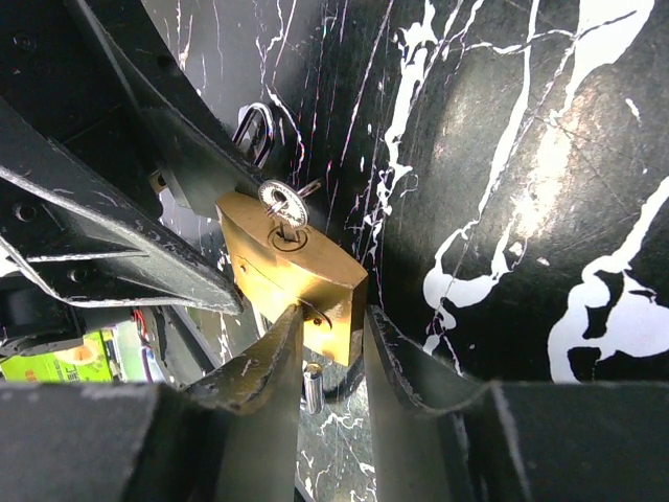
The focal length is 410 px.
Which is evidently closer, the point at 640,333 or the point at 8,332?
the point at 640,333

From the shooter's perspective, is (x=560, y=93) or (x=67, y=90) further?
(x=67, y=90)

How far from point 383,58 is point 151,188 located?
0.120 m

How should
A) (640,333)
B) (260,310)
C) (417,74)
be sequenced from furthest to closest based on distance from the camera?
(260,310) → (417,74) → (640,333)

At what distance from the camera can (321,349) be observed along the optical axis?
15.9 cm

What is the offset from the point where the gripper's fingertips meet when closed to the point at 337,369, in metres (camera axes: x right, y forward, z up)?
(0.001, 0.035, -0.032)

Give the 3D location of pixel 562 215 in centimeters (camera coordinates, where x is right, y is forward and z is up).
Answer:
(5.1, 9.2, 0.9)

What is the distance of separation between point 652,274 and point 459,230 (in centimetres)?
4.6

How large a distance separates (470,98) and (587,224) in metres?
0.041

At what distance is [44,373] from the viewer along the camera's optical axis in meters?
0.887

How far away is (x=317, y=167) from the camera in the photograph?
6.31 inches

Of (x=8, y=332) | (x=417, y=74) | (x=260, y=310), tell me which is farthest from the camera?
(x=8, y=332)

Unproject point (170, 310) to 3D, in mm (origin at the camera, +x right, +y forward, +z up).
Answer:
(-173, 421, -56)

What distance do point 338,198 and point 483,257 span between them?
0.207 feet

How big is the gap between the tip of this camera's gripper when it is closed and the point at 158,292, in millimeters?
65

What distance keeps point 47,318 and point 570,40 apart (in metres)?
0.497

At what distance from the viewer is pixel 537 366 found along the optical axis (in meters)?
0.105

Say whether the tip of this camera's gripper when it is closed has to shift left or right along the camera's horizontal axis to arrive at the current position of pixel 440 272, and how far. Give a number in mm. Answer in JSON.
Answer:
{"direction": "right", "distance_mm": 32}

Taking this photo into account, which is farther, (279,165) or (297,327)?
(279,165)

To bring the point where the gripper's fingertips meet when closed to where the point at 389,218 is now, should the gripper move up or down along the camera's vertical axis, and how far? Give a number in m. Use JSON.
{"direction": "up", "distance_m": 0.032}

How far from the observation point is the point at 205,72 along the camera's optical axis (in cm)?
22.0

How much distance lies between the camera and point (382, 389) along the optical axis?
9.5 centimetres

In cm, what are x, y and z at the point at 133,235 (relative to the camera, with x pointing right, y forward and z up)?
(-6.3, 12.5, 0.6)

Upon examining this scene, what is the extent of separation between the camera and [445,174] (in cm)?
11.4

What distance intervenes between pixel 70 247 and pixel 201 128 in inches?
2.49

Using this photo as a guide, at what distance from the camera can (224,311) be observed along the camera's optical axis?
5.51 inches

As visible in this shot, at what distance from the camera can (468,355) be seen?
0.401 ft
